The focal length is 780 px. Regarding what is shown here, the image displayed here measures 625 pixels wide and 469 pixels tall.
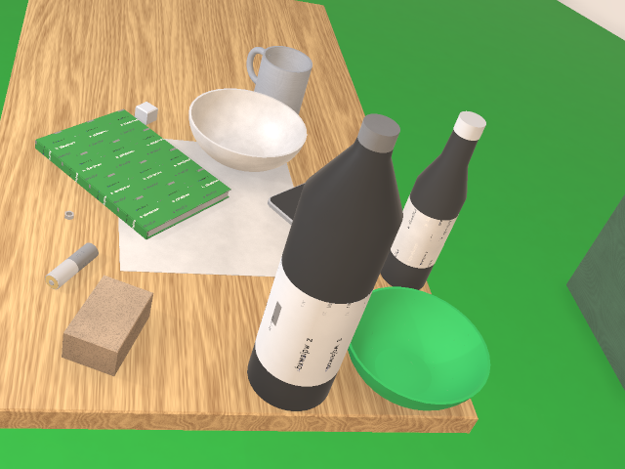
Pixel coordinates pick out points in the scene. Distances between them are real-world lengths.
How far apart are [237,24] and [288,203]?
1.629 feet

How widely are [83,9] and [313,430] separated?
2.712 feet

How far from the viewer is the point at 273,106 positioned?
1.099 m

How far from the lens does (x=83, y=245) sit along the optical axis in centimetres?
84.1

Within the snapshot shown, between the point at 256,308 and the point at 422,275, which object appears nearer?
the point at 256,308

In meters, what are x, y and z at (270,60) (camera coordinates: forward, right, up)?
(1.159, -0.063, 0.260)

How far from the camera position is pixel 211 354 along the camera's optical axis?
793 mm

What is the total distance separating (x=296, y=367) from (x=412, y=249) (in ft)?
0.807

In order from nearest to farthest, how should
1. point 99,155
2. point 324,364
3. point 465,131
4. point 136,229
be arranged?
point 324,364, point 465,131, point 136,229, point 99,155

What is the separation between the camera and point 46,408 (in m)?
0.698

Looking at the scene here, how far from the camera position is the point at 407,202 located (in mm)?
893

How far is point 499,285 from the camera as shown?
2258 mm

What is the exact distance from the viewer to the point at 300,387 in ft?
2.431

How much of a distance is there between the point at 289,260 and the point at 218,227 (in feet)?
0.951

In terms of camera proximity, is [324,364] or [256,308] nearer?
[324,364]

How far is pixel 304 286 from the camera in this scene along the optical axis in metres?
0.665

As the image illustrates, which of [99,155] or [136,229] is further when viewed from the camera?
[99,155]

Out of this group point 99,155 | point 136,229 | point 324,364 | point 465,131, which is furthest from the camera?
point 99,155

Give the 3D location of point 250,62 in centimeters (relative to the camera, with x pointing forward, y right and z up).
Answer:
(118.0, -9.4, 26.2)

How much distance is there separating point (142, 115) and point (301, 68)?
0.256m

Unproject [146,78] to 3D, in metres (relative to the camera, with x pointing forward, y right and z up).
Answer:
(1.154, -0.246, 0.231)

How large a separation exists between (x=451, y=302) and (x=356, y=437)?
1.885 ft

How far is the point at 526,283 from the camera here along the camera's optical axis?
90.46 inches
